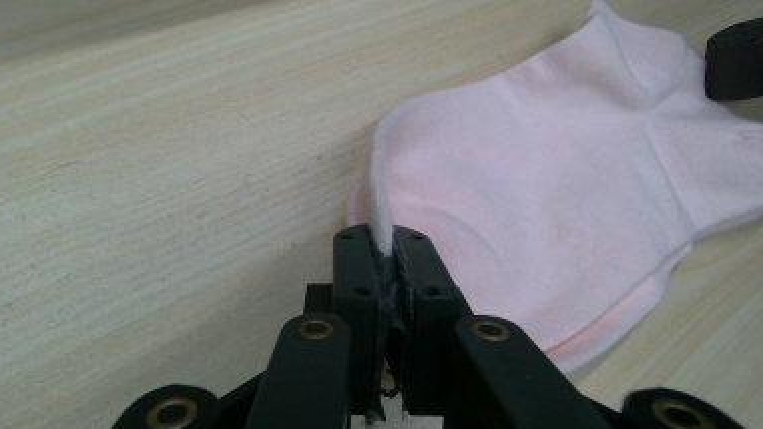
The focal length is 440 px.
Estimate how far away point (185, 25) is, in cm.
13.9
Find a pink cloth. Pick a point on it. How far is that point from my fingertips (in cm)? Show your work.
Where the fingertips would meet: pixel (378, 269), depth ≈ 11.4 cm
Pink cloth: pixel (565, 165), depth ≈ 13.8 cm
Forward = object depth - fingertip depth = 13.8 - 11.4 = 2.4 cm
Right of the fingertips ≈ 6.2 cm
Down from the fingertips ≈ -3.2 cm
Straight-line distance = sqrt(forward^2 + right^2 + down^2) = sqrt(2.4^2 + 6.2^2 + (-3.2)^2) = 7.4 cm
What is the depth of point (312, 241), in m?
0.12
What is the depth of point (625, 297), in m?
0.12
